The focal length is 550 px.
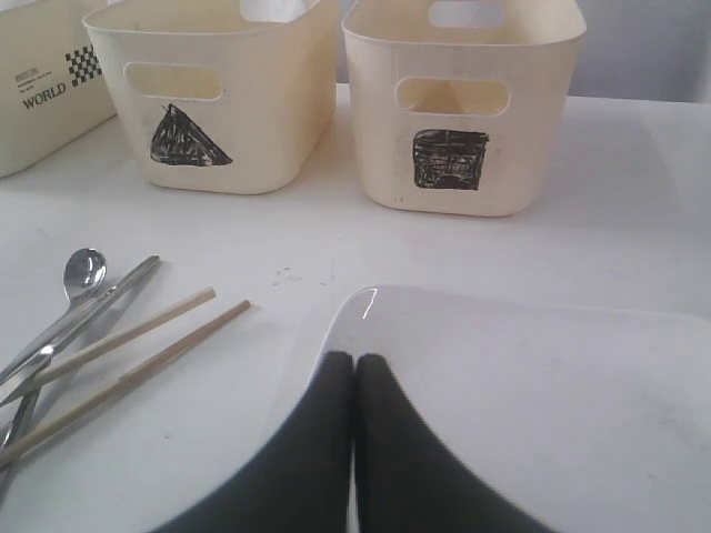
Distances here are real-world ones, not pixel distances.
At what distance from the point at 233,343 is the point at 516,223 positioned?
25.4 cm

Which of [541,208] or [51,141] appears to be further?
[51,141]

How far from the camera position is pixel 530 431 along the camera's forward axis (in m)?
0.30

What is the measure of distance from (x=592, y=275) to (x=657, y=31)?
0.43 metres

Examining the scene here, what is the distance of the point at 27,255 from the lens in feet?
1.49

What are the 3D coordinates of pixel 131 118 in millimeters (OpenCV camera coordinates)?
(-195, -109, 483)

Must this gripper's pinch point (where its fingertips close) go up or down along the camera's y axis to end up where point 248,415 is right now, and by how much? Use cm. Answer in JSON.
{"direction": "down", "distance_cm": 6.7}

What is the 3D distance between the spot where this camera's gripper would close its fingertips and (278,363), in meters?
0.24

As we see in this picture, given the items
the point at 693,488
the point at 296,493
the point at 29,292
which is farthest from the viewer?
the point at 29,292

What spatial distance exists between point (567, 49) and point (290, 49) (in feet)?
0.69

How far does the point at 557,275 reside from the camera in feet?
1.33

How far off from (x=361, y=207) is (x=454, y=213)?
3.30 inches

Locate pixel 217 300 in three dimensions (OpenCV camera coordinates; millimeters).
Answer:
(-100, 42, 400)

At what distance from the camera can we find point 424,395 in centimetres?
32.1

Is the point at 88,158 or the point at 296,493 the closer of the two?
the point at 296,493

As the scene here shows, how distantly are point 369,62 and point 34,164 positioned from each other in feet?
1.34

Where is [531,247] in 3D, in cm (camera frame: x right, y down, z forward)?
(14.1, 0.3, 43.6)

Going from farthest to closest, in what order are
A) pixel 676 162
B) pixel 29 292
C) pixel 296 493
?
pixel 676 162, pixel 29 292, pixel 296 493

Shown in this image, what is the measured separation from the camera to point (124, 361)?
352 mm

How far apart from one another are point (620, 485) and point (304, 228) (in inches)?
11.66

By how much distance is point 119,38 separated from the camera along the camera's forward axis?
428 mm

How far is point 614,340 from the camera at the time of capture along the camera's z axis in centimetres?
35.1

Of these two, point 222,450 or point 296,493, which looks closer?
point 296,493

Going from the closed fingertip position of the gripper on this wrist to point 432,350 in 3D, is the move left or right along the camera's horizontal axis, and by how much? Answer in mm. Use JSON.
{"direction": "right", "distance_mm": 51}

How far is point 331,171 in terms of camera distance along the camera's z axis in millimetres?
555

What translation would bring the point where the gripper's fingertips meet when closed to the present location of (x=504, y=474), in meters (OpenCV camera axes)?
(0.077, 0.086, 0.160)

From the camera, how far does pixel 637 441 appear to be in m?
0.29
